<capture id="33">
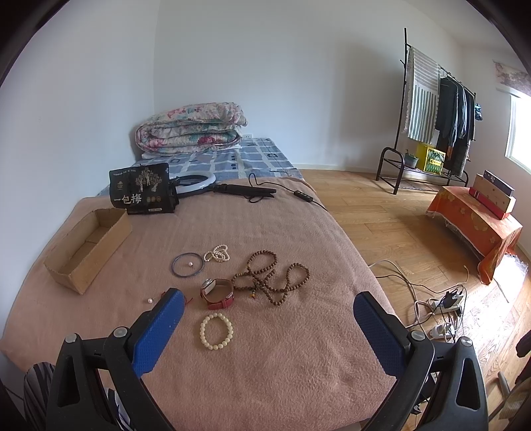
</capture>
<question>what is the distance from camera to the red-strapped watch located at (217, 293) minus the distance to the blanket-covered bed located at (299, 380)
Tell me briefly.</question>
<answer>0.125 m, approximately.</answer>
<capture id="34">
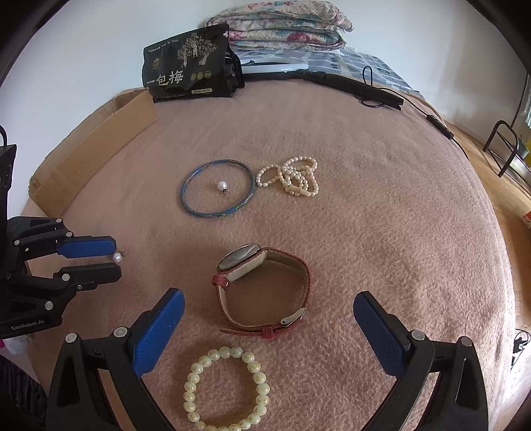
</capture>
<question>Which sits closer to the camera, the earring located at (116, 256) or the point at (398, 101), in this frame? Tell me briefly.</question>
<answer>the earring located at (116, 256)</answer>
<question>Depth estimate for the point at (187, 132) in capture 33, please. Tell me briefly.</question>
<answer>1.137 m from the camera.</answer>
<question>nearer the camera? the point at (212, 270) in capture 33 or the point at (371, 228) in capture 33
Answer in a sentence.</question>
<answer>The point at (212, 270) in capture 33 is closer.</answer>
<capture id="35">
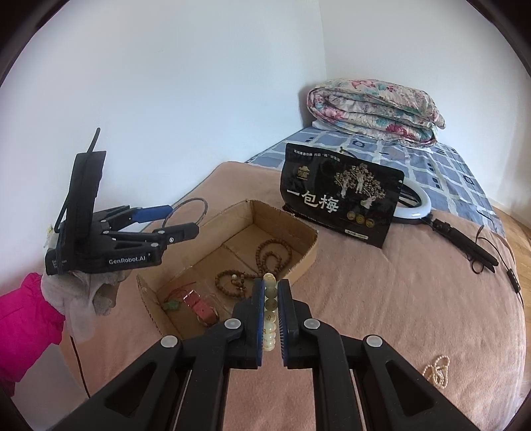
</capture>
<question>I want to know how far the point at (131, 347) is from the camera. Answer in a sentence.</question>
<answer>The point at (131, 347) sits about 0.236 m away.</answer>
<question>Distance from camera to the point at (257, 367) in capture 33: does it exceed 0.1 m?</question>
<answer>Yes.</answer>
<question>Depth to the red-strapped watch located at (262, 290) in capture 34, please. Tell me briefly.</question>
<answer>Maybe 0.130 m.</answer>
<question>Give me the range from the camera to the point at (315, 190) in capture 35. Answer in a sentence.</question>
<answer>The point at (315, 190) in capture 35 sits about 0.381 m away.</answer>
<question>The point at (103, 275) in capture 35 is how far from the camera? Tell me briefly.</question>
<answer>Close to 0.154 m.</answer>
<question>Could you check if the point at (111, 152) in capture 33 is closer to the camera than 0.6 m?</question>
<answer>No.</answer>
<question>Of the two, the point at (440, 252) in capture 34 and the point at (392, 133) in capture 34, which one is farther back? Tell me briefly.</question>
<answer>Probably the point at (392, 133) in capture 34.</answer>
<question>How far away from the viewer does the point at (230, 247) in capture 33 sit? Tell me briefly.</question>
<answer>Roughly 0.452 m from the viewpoint.</answer>
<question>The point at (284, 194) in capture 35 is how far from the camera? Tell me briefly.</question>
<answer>Somewhere near 0.426 m.</answer>
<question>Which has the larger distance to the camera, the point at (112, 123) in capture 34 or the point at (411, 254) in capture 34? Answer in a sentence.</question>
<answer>I think the point at (112, 123) in capture 34.</answer>
